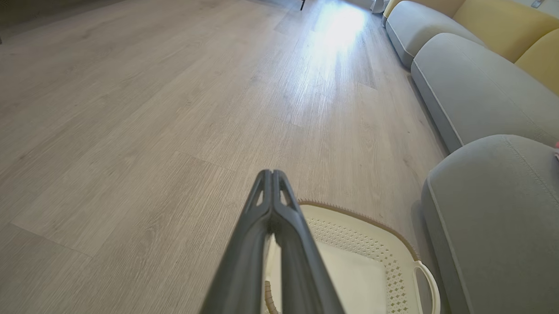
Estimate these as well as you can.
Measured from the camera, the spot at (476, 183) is 515 mm away.
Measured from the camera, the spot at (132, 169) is 559 mm away.
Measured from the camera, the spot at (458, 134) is 945 mm away.
